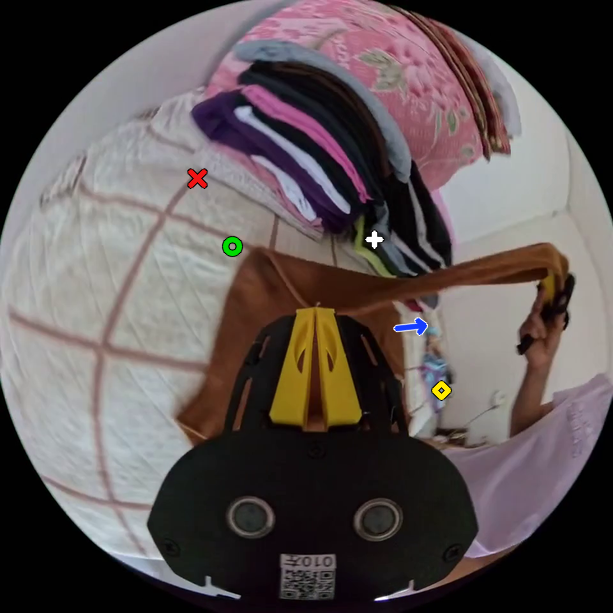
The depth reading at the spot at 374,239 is forty-nine centimetres.
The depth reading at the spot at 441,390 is one hundred nine centimetres.
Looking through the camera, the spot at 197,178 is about twenty-eight centimetres away.
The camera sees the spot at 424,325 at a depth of one hundred nineteen centimetres.
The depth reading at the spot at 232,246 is thirty-one centimetres.
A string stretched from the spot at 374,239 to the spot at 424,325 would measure one hundred two centimetres.
